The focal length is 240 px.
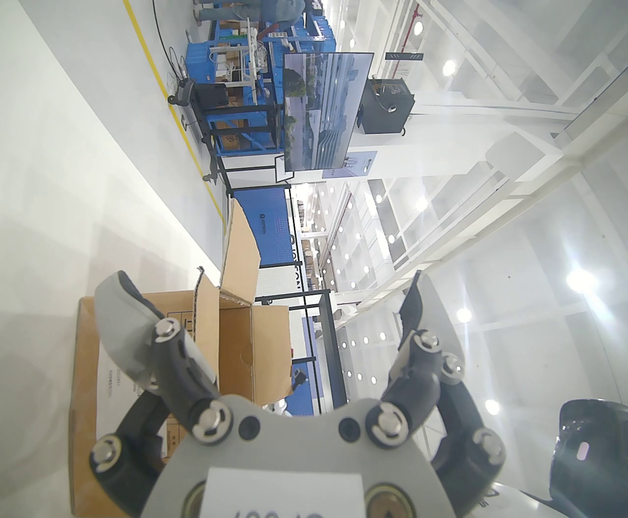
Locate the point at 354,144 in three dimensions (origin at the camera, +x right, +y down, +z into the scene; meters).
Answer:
(0.750, -1.625, 3.180)

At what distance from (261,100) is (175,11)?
117.0 cm

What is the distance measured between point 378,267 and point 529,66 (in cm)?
435.1

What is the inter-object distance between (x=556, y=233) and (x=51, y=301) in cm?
600.0

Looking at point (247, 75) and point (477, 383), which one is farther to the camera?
point (477, 383)

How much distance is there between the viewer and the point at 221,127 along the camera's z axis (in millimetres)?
2711

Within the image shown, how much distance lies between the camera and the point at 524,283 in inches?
160.35

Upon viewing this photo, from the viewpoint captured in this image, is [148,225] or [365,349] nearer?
[148,225]

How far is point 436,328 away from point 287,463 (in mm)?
69

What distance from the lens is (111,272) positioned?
29.3 cm

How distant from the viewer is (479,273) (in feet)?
14.239

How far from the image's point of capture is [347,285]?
253.18 inches

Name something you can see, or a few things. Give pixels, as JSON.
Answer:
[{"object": "box", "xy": [235, 319]}]

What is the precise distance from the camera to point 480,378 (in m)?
4.139

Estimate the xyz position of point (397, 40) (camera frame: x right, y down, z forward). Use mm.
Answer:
(1535, -3501, 3472)

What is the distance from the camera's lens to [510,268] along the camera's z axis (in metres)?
4.153

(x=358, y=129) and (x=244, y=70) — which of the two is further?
(x=358, y=129)

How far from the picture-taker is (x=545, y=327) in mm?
3997
